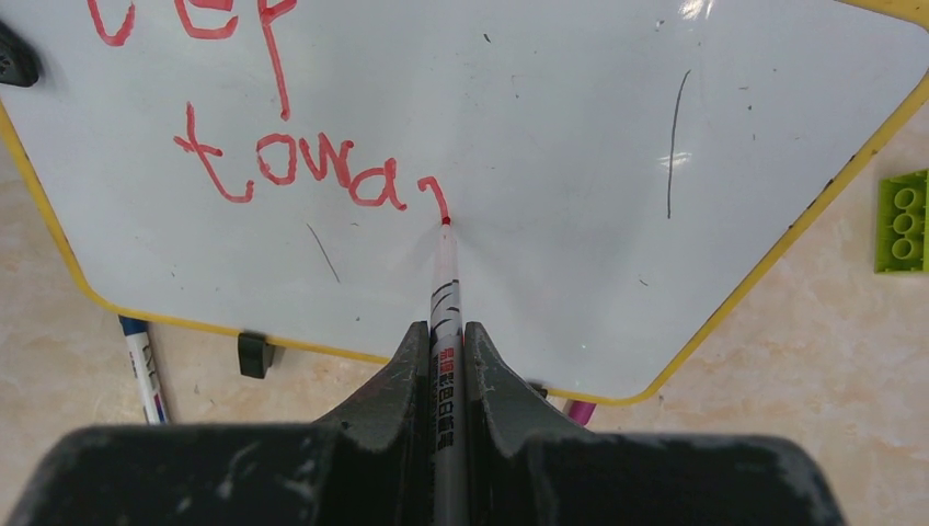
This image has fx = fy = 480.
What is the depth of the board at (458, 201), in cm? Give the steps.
True size ≈ 30.4 cm
Edge pixels: (37, 201), (813, 201)
Size in pixels = 813 − 37 = 776 px
Distance from the camera = focal length × true size ÷ size in pixels = 480 × 30.4 ÷ 776 = 18.8 cm
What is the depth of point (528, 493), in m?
0.032
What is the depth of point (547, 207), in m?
0.180
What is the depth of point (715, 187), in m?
0.169
